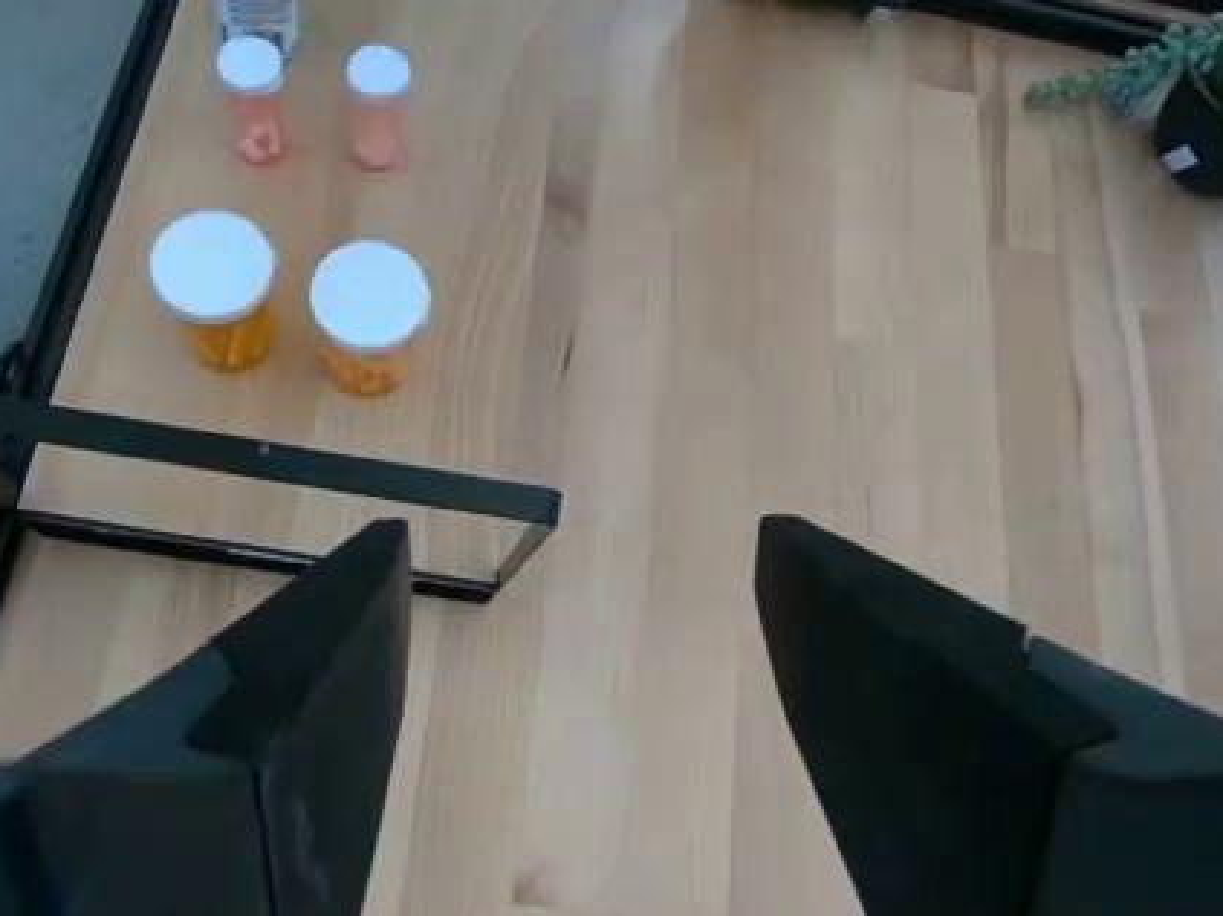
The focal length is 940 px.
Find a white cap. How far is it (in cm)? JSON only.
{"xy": [215, 255], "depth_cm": 35.3}
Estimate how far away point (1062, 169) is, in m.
0.576
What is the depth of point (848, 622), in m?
0.083
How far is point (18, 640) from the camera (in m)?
0.401
